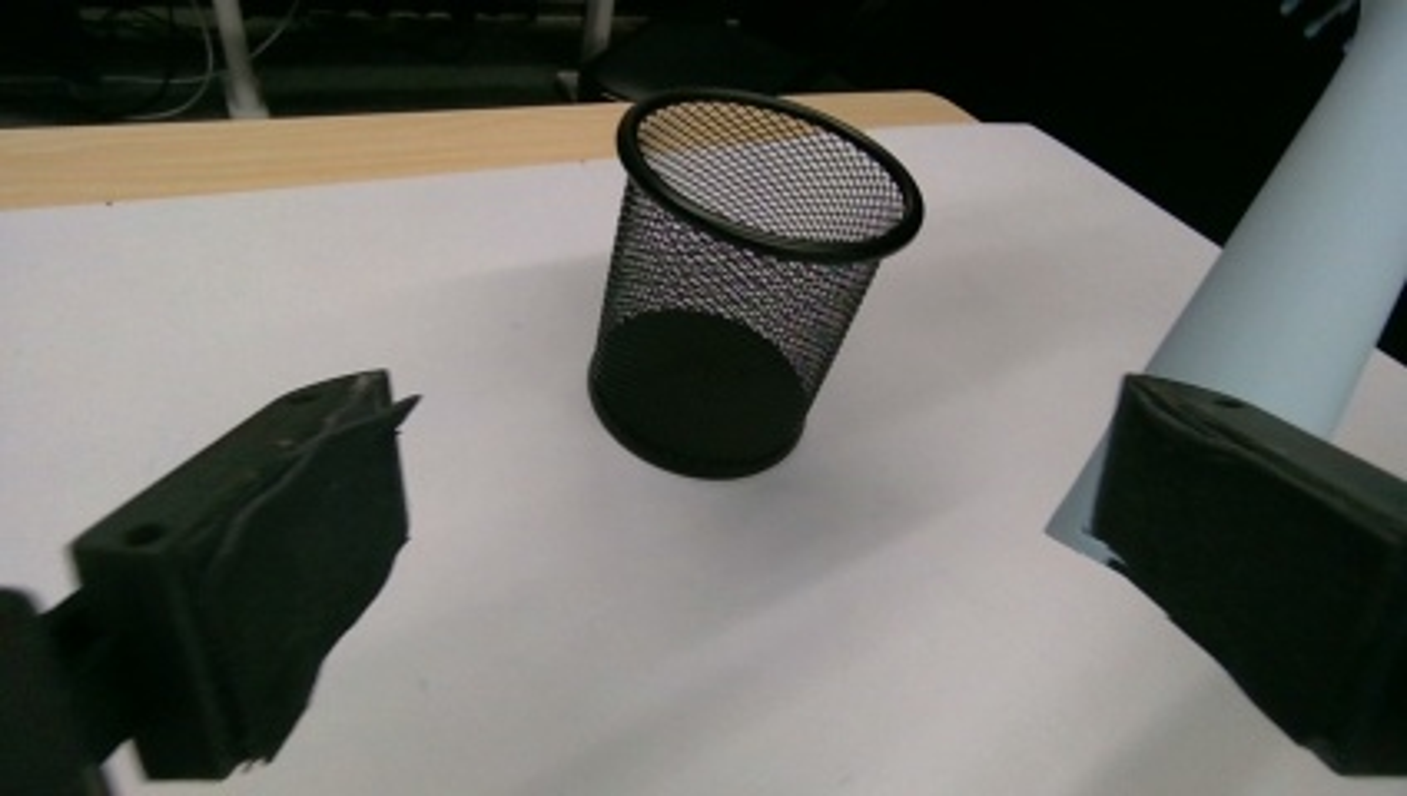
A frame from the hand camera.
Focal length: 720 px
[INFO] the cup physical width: 3 inches
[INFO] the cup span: 5 inches
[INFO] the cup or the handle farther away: the cup
